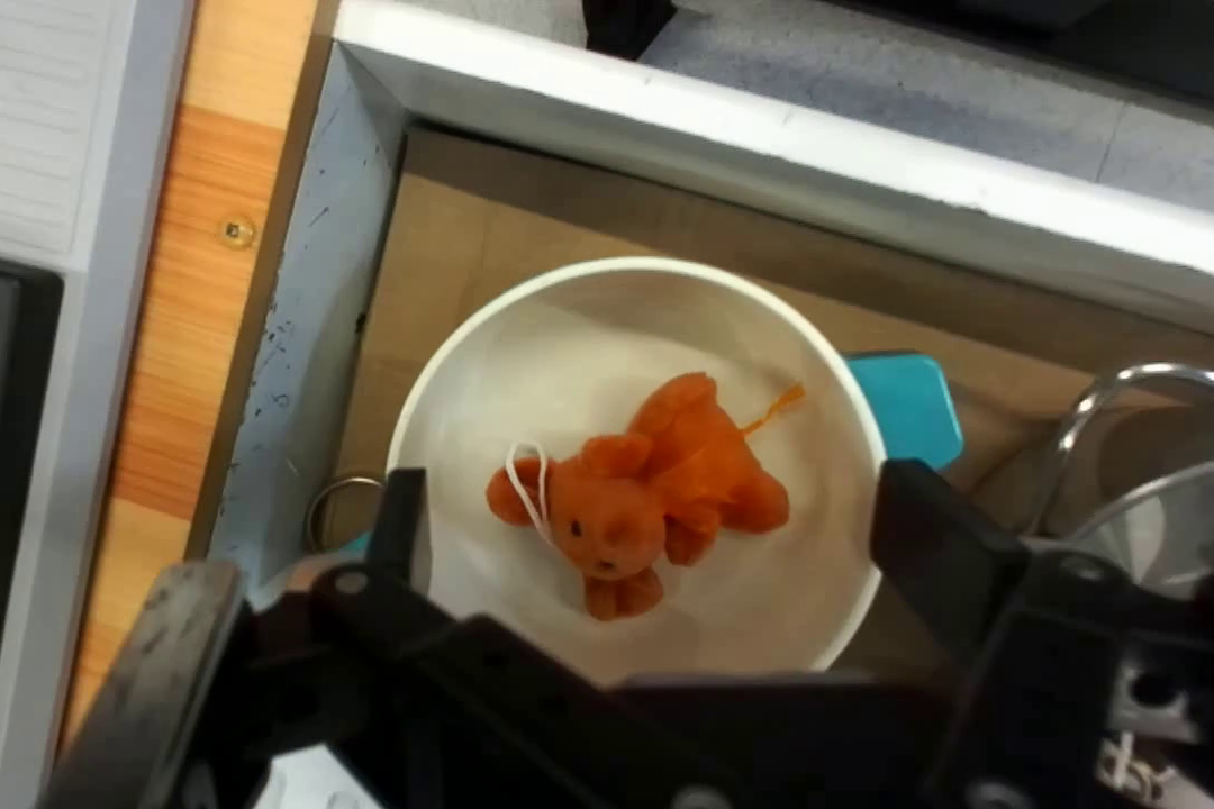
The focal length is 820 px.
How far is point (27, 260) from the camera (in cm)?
17.5
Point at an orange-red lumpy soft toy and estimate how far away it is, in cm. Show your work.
Pixel: (661, 484)
Opposite edges: (638, 411), (716, 533)
Apparent size = √((716 - 638)² + (533 - 411)²) = 145 px
Physical size ≈ 4.1 cm
Distance from the camera = focal length · physical size / apparent size = 820 · 4.1 / 145 = 23.2 cm
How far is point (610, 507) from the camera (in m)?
0.224
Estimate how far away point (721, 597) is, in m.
0.233
